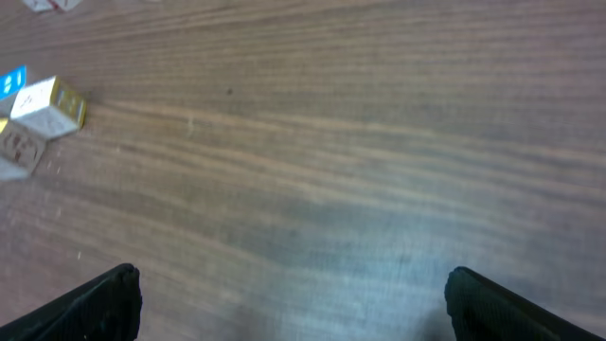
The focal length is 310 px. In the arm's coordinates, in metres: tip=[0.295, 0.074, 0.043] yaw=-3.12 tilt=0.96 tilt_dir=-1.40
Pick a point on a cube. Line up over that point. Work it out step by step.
Cube: at (49, 108)
Spot straight below the gripper: (323, 301)
Error right in the picture ≈ -0.192 m
Error up in the picture ≈ 0.127 m
Picture right, in the arm's axes = (cos(yaw), sin(yaw)) = (cos(-3.12), sin(-3.12)) = (-1.000, -0.022)
Picture up, in the arm's axes = (-sin(yaw), cos(yaw)) = (0.022, -1.000)
Move = error right × picture right + error up × picture up = -0.192 × (-1.000, -0.022) + 0.127 × (0.022, -1.000) = (0.195, -0.123) m
Goal = tip + move = (0.295, 0.074) + (0.195, -0.123) = (0.490, -0.049) m
Length of the move = √(0.195² + (-0.123)²) = 0.231 m
Lined up to begin with (within 0.02 m)? 0.231 ≥ 0.02, so no
